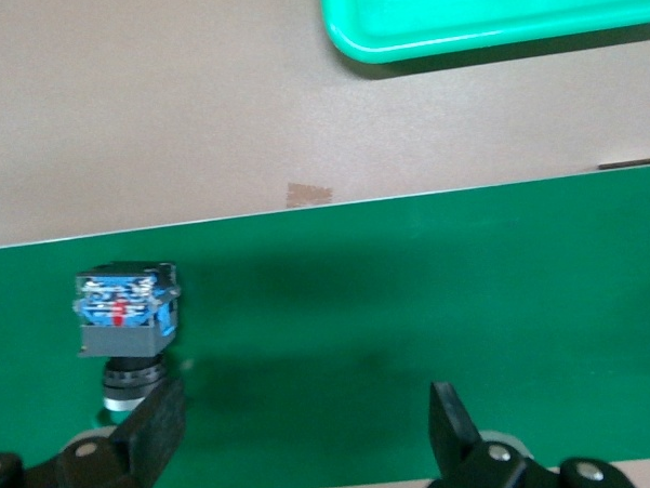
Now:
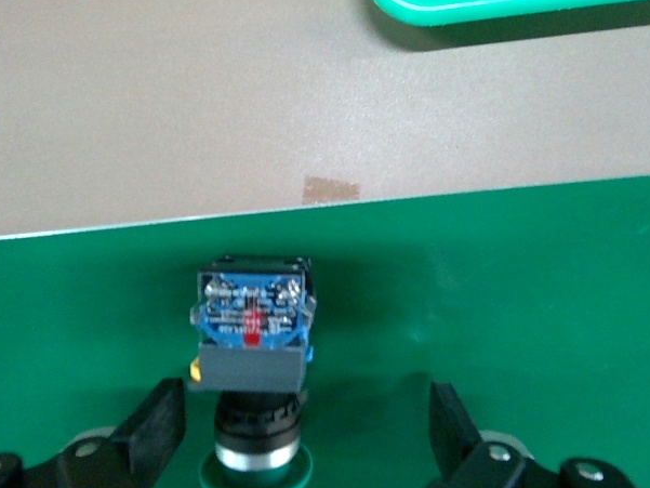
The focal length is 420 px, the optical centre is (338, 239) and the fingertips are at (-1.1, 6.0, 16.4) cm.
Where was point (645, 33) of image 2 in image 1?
[558, 59]
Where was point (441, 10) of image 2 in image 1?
[387, 51]
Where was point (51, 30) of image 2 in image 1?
[80, 71]
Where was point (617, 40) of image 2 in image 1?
[536, 66]
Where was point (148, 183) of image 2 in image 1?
[162, 193]
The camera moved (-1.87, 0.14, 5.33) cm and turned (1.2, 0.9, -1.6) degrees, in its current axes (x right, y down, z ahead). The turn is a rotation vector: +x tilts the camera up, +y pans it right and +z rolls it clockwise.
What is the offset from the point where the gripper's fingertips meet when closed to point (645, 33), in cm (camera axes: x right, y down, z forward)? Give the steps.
Same point in image 1: (558, 59)
Lens distortion: small
Without the rotation = (558, 59) rotated by (-1.2, -0.9, 1.6) degrees = (553, 77)
Disparity in x = 553 - 645 = -92 px
Pixels from centre = 553 - 338 = 215 px
Depth = (focal length * move right - pixels from centre * move ahead) / disparity = (420 * (-1.87) - 215 * 5.33) / (-92) = (-785.4 - 1145.95) / (-92) = -1931.35 / (-92) = 21.0 cm
Right of the camera ≈ 15.5 cm
Down from the camera ≈ -10.5 cm
Offset = (right, down, depth) - fingertips = (15.5, -10.5, 21.0) - (-1.1, 6.0, 16.4) = (16.6, -16.5, 4.6) cm
Would closing now pinch that exact spot? no
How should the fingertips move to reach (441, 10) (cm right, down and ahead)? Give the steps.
Same point in image 1: (387, 51)
Lens distortion: small
Without the rotation = (387, 51) rotated by (-1.2, -0.9, 1.6) degrees = (385, 63)
Disparity in x = 385 - 441 = -56 px
Pixels from centre = 385 - 338 = 47 px
Depth = (focal length * move right - pixels from centre * move ahead) / disparity = (420 * (-1.87) - 47 * 5.33) / (-56) = (-785.4 - 250.51) / (-56) = -1035.91 / (-56) = 18.5 cm
Right of the camera ≈ 4.6 cm
Down from the camera ≈ -10.2 cm
Offset = (right, down, depth) - fingertips = (4.6, -10.2, 18.5) - (-1.1, 6.0, 16.4) = (5.7, -16.2, 2.1) cm
Would closing now pinch that exact spot? no
